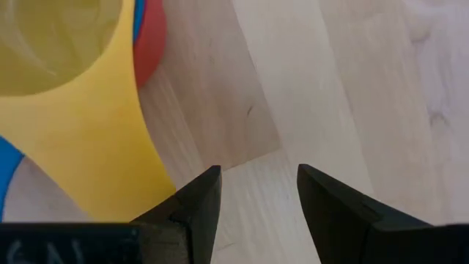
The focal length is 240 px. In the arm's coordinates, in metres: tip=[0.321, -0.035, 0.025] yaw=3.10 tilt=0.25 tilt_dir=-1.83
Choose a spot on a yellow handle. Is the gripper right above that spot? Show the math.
Yellow handle: pixel (100, 171)
Where the gripper would land: (249, 158)
Offset right in the image ≈ -0.055 m
Offset up in the image ≈ 0.011 m (measured parallel to the ground, though from here the point appears below the landing spot)
Image right, in the arm's axes = (cos(yaw), sin(yaw)) = (cos(3.10), sin(3.10)) = (-0.999, 0.042)
Image up, in the arm's axes = (-sin(yaw), cos(yaw)) = (-0.042, -0.999)
Move = offset right * image right + offset up * image up = -0.055 * (-0.999, 0.042) + 0.011 * (-0.042, -0.999) = (0.054, -0.013) m
New position = tip + move = (0.321, -0.035) + (0.054, -0.013) = (0.375, -0.048) m
Distance to move = sqrt(0.054^2 + (-0.013)^2) = 0.056 m
Lined up (within 0.02 m)? 0.056 >= 0.02, so no
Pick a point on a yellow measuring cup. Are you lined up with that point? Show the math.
Yellow measuring cup: pixel (78, 101)
Where the gripper would land: (249, 158)
Offset right in the image ≈ -0.057 m
Offset up in the image ≈ 0.033 m
Image right, in the arm's axes = (cos(yaw), sin(yaw)) = (cos(3.10), sin(3.10)) = (-0.999, 0.042)
Image up, in the arm's axes = (-sin(yaw), cos(yaw)) = (-0.042, -0.999)
Move = offset right * image right + offset up * image up = -0.057 * (-0.999, 0.042) + 0.033 * (-0.042, -0.999) = (0.056, -0.035) m
New position = tip + move = (0.321, -0.035) + (0.056, -0.035) = (0.377, -0.070) m
Distance to move = sqrt(0.056^2 + (-0.035)^2) = 0.066 m
Lined up (within 0.02 m)? 0.066 >= 0.02, so no
